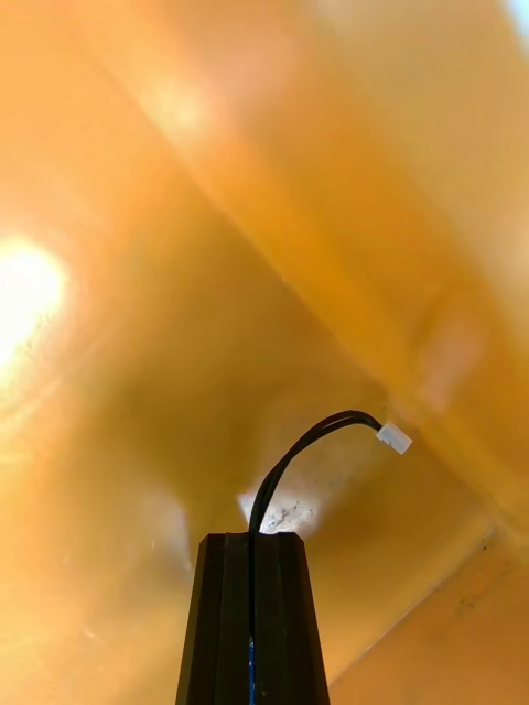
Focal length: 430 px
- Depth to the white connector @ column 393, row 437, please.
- approximately 12.2 cm
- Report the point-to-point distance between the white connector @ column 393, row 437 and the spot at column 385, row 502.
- approximately 2.1 cm
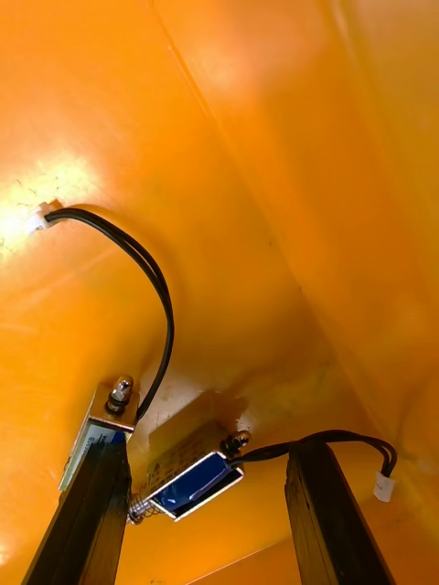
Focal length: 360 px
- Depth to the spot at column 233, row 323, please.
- approximately 10.8 cm
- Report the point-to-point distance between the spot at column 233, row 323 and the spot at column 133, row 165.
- approximately 5.3 cm
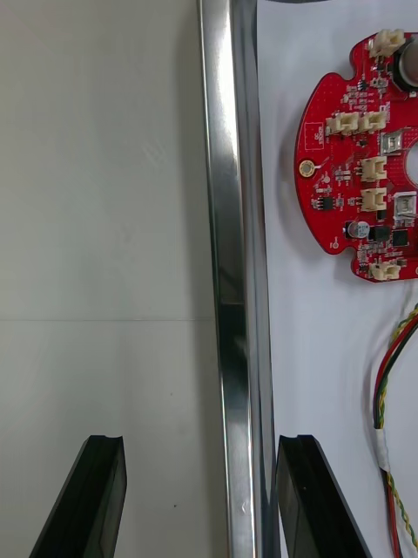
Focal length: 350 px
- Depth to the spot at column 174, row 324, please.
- approximately 15.4 cm
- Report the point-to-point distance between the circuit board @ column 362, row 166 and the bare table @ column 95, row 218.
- approximately 10.8 cm
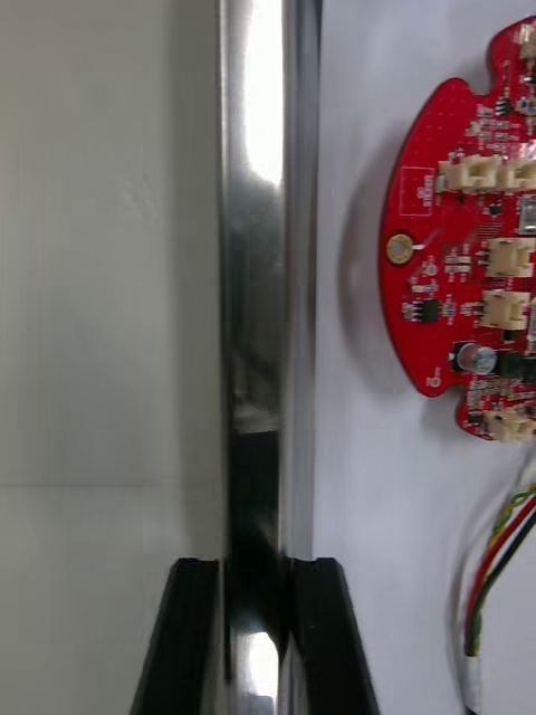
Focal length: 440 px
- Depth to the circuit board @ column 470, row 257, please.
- approximately 9.3 cm
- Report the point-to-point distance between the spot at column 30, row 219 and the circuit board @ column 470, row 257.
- approximately 9.6 cm
